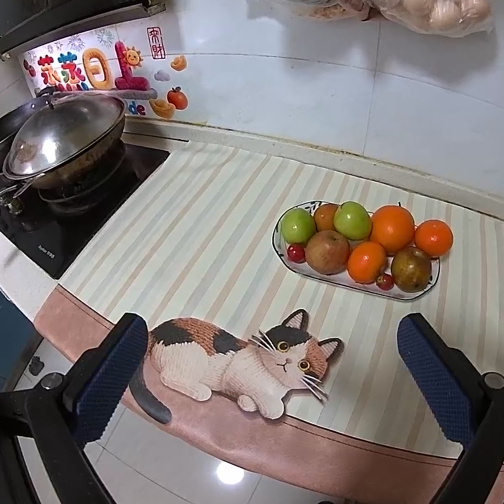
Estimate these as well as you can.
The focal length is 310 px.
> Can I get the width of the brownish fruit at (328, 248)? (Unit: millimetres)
62 mm
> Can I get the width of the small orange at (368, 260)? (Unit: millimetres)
51 mm
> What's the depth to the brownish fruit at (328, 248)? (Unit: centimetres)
41.8 cm
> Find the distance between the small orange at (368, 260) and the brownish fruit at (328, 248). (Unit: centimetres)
5.7 cm
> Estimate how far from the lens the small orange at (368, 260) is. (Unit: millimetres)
409 mm
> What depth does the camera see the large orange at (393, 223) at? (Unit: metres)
0.430 m
